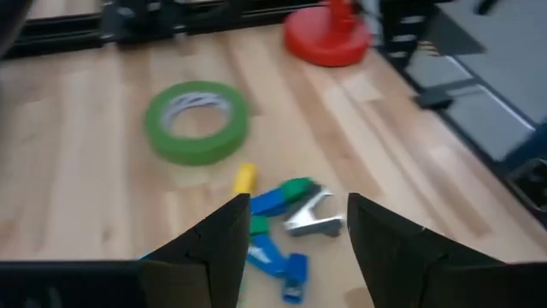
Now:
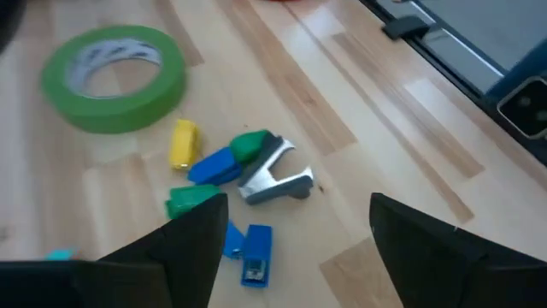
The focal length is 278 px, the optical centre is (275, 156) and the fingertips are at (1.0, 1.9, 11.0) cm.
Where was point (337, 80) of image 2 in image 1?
[370, 140]
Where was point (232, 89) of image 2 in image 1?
[284, 139]
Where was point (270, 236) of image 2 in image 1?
[306, 263]
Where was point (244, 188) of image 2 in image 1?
[288, 222]
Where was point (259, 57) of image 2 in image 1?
[306, 115]
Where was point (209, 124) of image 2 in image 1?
[266, 167]
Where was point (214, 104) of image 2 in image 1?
[269, 151]
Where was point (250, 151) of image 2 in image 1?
[296, 193]
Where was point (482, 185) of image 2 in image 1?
[489, 244]
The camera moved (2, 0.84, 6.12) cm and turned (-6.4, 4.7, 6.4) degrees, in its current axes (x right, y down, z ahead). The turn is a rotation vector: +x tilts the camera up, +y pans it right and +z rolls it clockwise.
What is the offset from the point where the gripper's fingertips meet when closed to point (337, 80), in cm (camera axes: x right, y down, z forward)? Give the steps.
In image 1: (370, 140)
Lens distortion: small
Corrected for the turn = (370, 140) rotated by (6.4, -4.7, -6.4) degrees = (342, 100)
Disparity in y = 100 - 80 = 20 px
Pixels from centre = 100 - 156 = -56 px
Depth = (focal length × move down - pixels from centre × move ahead) / disparity = (278 × 0.84 - (-56) × 6.12) / 20 = (233.52 - (-342.72)) / 20 = 576.24 / 20 = 28.8 cm
Right of the camera = (x - centre x) × depth / focal length = (337 - 275) × 28.8 / 278 = 6.4 cm
Down from the camera = (y - centre y) × depth / focal length = (80 - 156) × 28.8 / 278 = -7.9 cm
From the fingertips = (right, down, depth) - fingertips = (6.4, -7.9, 28.8) - (1.0, 1.9, 11.0) = (5.4, -9.8, 17.8) cm
If I closed now, would that point be between the fingertips? no
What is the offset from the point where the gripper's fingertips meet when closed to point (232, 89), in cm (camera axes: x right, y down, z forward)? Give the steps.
In image 1: (284, 139)
Lens distortion: small
Corrected for the turn = (284, 139) rotated by (6.4, -4.7, -6.4) degrees = (257, 108)
Disparity in x = 257 - 232 = 25 px
Pixels from centre = 257 - 275 = -18 px
Depth = (focal length × move right - pixels from centre × move ahead) / disparity = (278 × 2 - (-18) × 6.12) / 25 = (556 - (-110.16)) / 25 = 666.16 / 25 = 26.6 cm
Right of the camera = (x - centre x) × depth / focal length = (232 - 275) × 26.6 / 278 = -4.1 cm
Down from the camera = (y - centre y) × depth / focal length = (89 - 156) × 26.6 / 278 = -6.4 cm
From the fingertips = (right, down, depth) - fingertips = (-4.1, -6.4, 26.6) - (1.0, 1.9, 11.0) = (-5.1, -8.3, 15.6) cm
If I closed now, would that point be between the fingertips? no
